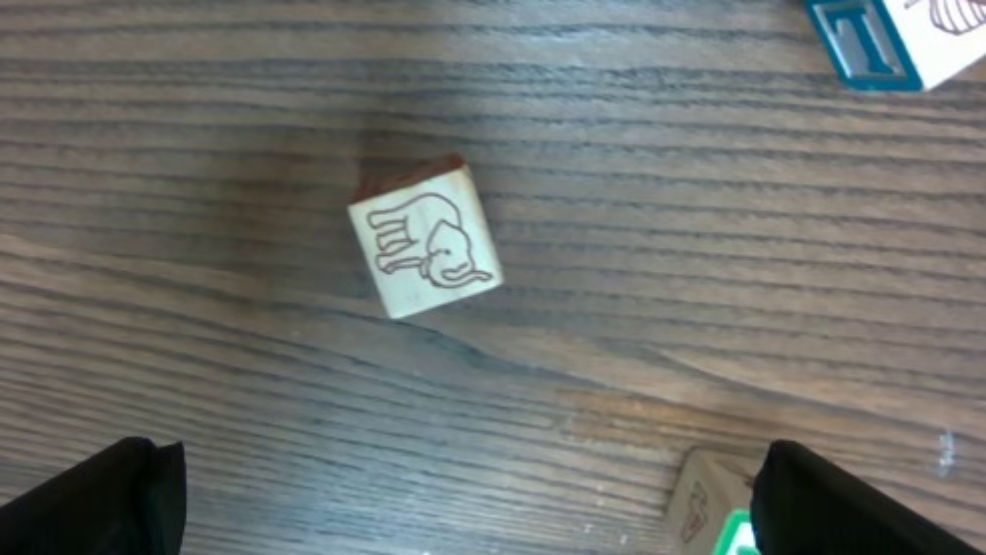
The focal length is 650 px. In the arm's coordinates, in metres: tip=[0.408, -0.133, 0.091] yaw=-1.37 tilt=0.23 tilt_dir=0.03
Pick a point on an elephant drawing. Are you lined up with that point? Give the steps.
Elephant drawing: pixel (423, 239)
Spot straight below the gripper: (429, 290)
Offset right in the picture ≈ -0.002 m
Offset up in the picture ≈ 0.022 m
Picture right, in the arm's axes = (cos(yaw), sin(yaw)) = (cos(-1.37), sin(-1.37)) = (0.199, -0.980)
Picture up, in the arm's axes = (-sin(yaw), cos(yaw)) = (0.980, 0.199)
Move = offset right * picture right + offset up * picture up = -0.002 * (0.199, -0.980) + 0.022 * (0.980, 0.199) = (0.021, 0.006) m
Target = tip + move = (0.408, -0.133) + (0.021, 0.006) = (0.429, -0.127) m
Length of the move = sqrt(0.021^2 + 0.006^2) = 0.022 m
Lined up (within 0.02 m)? 0.022 >= 0.02, so no
